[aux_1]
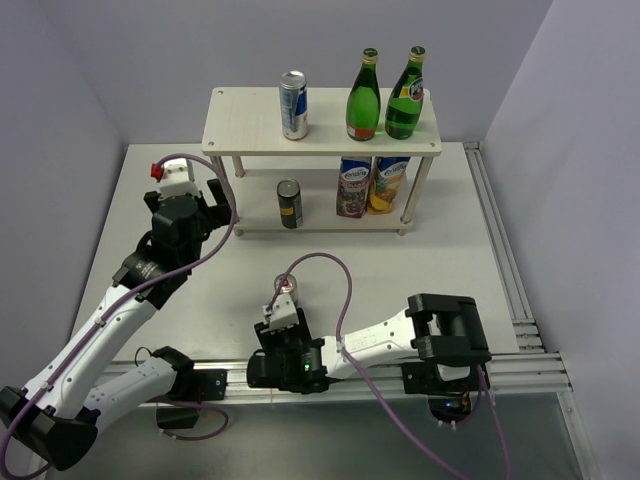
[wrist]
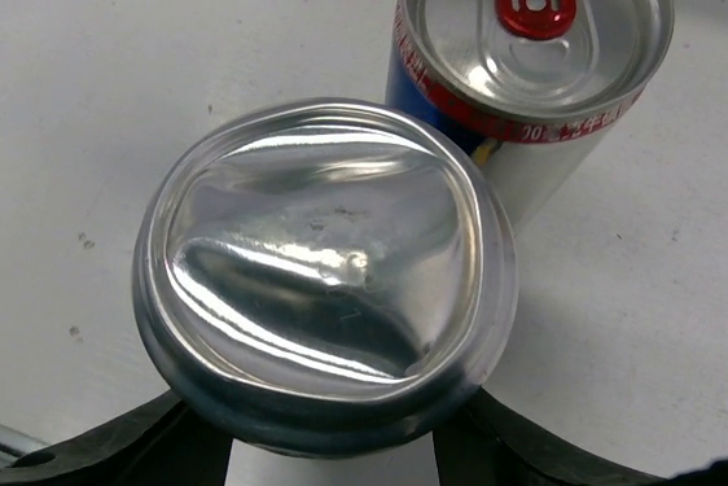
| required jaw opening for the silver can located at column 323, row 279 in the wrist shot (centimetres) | 6.5 |
